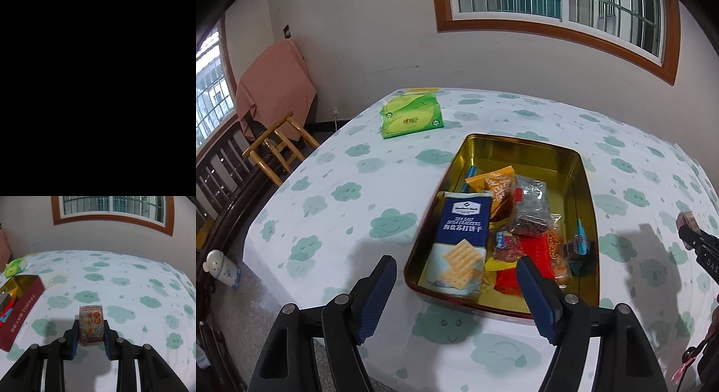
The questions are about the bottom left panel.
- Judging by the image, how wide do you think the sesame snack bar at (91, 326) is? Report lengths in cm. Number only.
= 2.8
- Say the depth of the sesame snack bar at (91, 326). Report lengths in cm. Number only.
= 10.1
